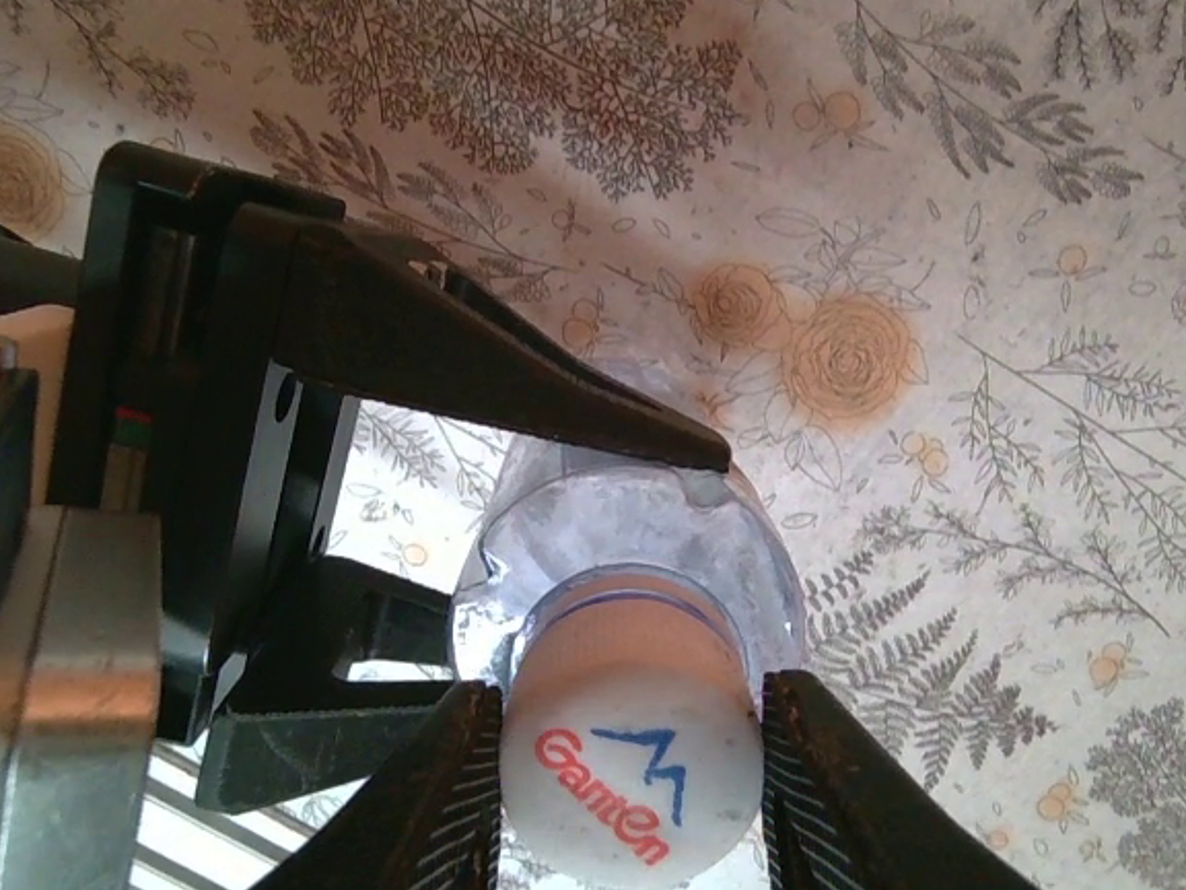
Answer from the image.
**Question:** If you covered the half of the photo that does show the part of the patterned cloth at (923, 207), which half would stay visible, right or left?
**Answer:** Left.

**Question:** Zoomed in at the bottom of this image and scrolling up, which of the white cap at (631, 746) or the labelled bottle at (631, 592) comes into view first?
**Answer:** The white cap.

